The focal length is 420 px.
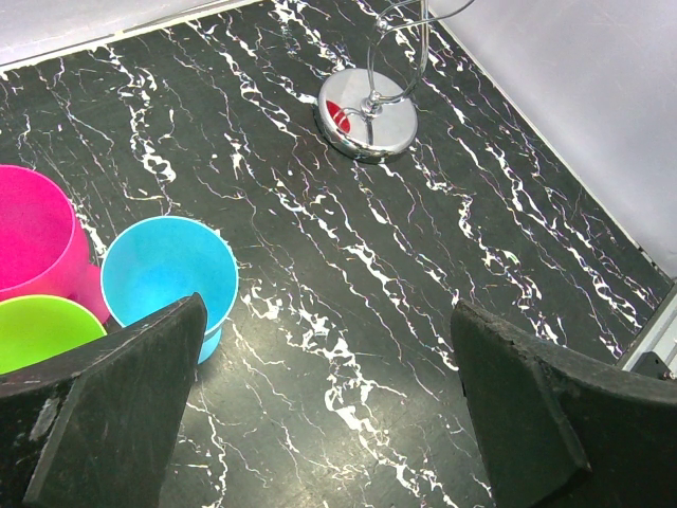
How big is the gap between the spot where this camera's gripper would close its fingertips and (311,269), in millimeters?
319

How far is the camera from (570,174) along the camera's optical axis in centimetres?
65.5

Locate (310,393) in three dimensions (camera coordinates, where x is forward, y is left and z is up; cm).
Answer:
(41.8, 2.1, -13.8)

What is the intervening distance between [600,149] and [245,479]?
683 mm

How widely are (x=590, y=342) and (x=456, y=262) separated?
214 mm

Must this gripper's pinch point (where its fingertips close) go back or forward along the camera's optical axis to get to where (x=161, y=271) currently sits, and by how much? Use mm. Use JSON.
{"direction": "forward", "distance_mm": 178}

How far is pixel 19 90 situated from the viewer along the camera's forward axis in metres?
0.446

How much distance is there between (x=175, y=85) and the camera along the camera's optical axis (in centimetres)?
50.4

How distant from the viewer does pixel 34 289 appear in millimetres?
241

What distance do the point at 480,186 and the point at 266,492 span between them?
467 mm

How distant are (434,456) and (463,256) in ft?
0.794

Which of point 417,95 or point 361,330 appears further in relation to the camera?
point 417,95

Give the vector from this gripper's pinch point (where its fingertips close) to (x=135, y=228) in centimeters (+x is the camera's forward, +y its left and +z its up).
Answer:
(11.6, 12.4, 3.7)

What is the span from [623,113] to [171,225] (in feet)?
2.147

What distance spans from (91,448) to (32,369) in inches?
0.79

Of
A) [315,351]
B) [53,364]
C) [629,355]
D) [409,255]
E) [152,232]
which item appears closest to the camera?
[53,364]

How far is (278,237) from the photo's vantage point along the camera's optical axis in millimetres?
471

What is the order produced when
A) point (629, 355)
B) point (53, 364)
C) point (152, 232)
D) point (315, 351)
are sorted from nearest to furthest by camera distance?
point (53, 364), point (152, 232), point (315, 351), point (629, 355)

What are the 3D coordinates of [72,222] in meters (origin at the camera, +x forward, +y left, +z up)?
(0.281, 0.177, 0.023)

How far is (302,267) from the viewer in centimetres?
46.5

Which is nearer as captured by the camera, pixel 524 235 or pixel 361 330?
pixel 361 330

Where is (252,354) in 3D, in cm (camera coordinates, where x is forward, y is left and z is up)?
(41.6, 7.9, -9.8)

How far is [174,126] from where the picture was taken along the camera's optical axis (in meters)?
0.483

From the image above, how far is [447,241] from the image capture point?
536mm

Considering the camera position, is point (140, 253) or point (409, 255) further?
point (409, 255)

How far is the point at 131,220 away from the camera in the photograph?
42.9 cm

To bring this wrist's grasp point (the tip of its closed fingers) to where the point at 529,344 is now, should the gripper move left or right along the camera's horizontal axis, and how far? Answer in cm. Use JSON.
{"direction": "right", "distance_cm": 4.9}
